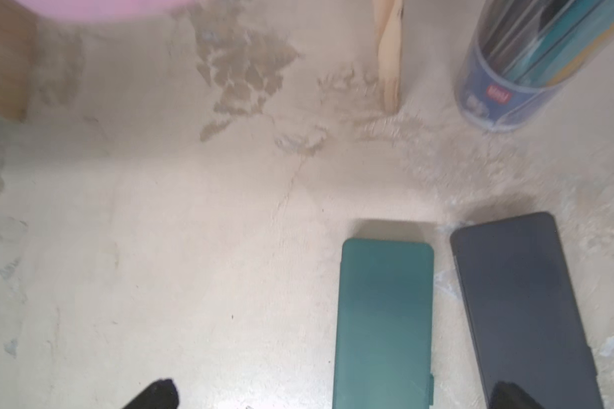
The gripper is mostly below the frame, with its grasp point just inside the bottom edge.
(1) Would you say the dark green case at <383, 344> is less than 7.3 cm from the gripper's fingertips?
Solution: No.
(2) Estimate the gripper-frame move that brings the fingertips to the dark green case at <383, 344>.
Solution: Right 3.7 cm, down 10.6 cm and forward 12.3 cm.
